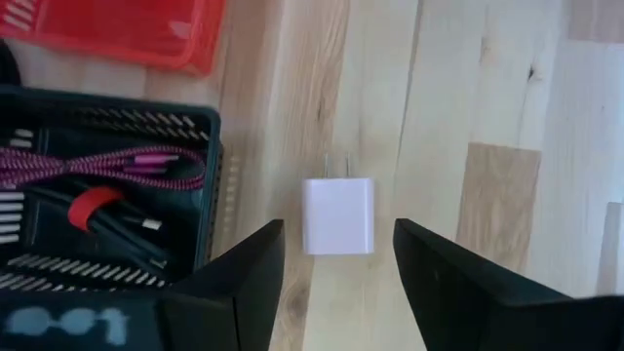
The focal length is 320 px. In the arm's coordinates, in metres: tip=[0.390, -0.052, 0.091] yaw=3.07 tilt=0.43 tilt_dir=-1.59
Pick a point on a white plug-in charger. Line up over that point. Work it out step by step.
White plug-in charger: at (338, 208)
Where the gripper would land: (336, 223)
Gap right in the image ≈ 0.000 m
Gap up in the image ≈ 0.008 m
Image right, in the arm's axes = (cos(yaw), sin(yaw)) = (cos(3.07), sin(3.07)) = (-0.997, 0.072)
Image up, in the arm's axes = (-sin(yaw), cos(yaw)) = (-0.072, -0.997)
Move = gap right * image right + gap up * image up = 0.000 * (-0.997, 0.072) + 0.008 * (-0.072, -0.997) = (-0.001, -0.008) m
Goal = tip + move = (0.390, -0.052) + (-0.001, -0.008) = (0.389, -0.060) m
Length of the move = sqrt((-0.001)^2 + (-0.008)^2) = 0.008 m
Lined up already (within 0.02 m)? 0.008 < 0.02, so yes
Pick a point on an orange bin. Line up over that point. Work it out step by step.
Orange bin: at (159, 33)
Where the gripper would land: (336, 223)
Gap right in the image ≈ -0.115 m
Gap up in the image ≈ 0.123 m
Image right, in the arm's axes = (cos(yaw), sin(yaw)) = (cos(3.07), sin(3.07)) = (-0.997, 0.072)
Image up, in the arm's axes = (-sin(yaw), cos(yaw)) = (-0.072, -0.997)
Move = gap right * image right + gap up * image up = -0.115 * (-0.997, 0.072) + 0.123 * (-0.072, -0.997) = (0.106, -0.131) m
Goal = tip + move = (0.390, -0.052) + (0.106, -0.131) = (0.496, -0.183) m
Length of the move = sqrt(0.106^2 + (-0.131)^2) = 0.169 m
Lined up already (within 0.02 m)? 0.169 >= 0.02, so no
